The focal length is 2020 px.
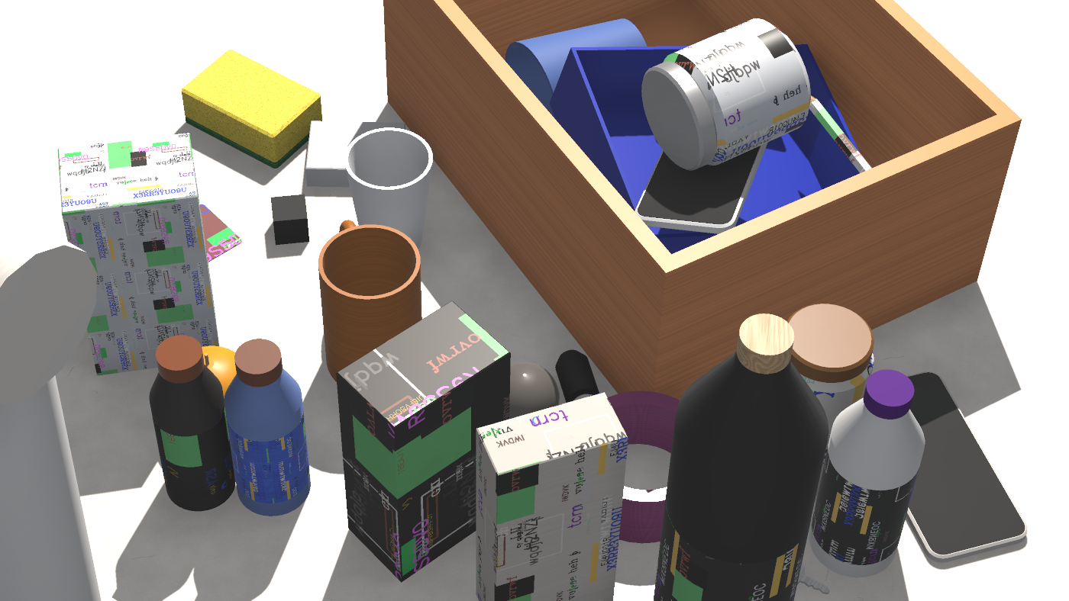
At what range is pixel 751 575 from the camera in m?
1.197

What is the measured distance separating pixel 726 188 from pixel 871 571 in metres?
0.289

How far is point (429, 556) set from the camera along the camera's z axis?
1.362 m

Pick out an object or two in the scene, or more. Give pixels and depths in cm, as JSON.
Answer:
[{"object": "sponge", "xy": [251, 108], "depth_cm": 160.9}]

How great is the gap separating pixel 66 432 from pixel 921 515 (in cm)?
62.1

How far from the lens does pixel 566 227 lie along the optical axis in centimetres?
143.9

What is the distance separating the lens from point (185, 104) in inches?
64.25

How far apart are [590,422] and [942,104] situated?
1.415 feet

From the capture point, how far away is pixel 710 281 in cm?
135.5

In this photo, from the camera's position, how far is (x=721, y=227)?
1.408 m

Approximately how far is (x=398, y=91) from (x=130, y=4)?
0.275 meters

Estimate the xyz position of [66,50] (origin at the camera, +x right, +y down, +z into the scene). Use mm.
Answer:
(-395, -211, 1706)

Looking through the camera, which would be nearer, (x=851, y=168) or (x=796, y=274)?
(x=796, y=274)

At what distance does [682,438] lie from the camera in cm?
114.8

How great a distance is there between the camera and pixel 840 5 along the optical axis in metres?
1.554

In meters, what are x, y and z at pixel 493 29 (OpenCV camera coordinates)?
(-0.034, -0.223, 1.663)

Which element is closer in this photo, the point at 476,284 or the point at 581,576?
the point at 581,576

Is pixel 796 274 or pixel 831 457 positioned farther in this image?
pixel 796 274
